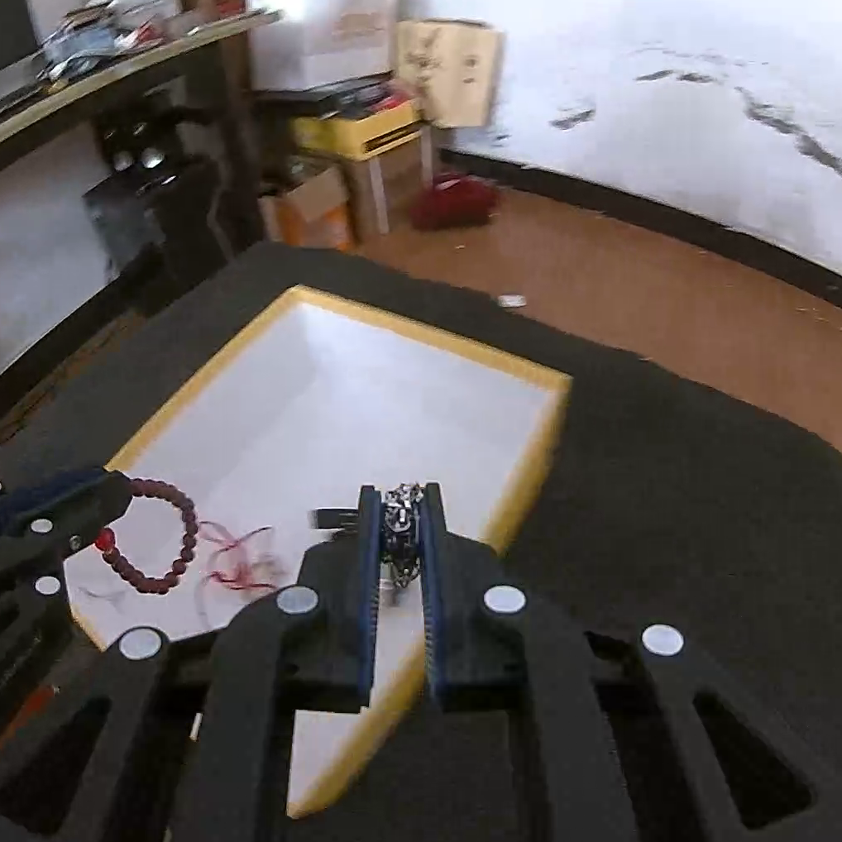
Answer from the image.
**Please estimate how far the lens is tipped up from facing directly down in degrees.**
About 39 deg

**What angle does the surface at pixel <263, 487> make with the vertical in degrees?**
About 89 deg

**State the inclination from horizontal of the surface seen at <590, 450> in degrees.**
About 0 deg

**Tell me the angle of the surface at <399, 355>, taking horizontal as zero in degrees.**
About 90 deg

